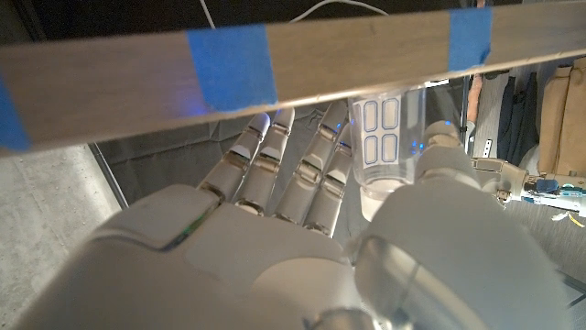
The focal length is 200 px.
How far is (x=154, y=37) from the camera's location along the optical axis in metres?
0.058

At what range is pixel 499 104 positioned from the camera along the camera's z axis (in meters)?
1.731

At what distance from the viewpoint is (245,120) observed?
2.547ft

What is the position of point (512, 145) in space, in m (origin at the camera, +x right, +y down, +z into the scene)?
(1.803, -0.208, 1.704)

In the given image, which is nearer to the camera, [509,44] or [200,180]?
[509,44]

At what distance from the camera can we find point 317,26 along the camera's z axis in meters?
0.070

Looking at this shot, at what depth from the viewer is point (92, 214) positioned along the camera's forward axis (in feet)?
2.210

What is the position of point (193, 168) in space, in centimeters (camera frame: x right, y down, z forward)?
(-39.4, -1.4, 77.8)

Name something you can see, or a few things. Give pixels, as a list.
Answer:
- translucent bottle (387, 138)

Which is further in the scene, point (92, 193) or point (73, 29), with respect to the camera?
point (92, 193)

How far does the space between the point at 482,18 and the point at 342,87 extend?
0.224 feet

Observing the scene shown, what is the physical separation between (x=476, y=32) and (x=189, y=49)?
115 millimetres

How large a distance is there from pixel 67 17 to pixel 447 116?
145.9 cm

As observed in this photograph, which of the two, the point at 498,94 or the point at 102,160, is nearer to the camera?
the point at 102,160

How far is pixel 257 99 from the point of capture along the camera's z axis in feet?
0.229

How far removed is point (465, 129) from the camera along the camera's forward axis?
1077mm

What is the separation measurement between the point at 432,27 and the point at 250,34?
0.073 metres

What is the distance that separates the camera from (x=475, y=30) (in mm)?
87
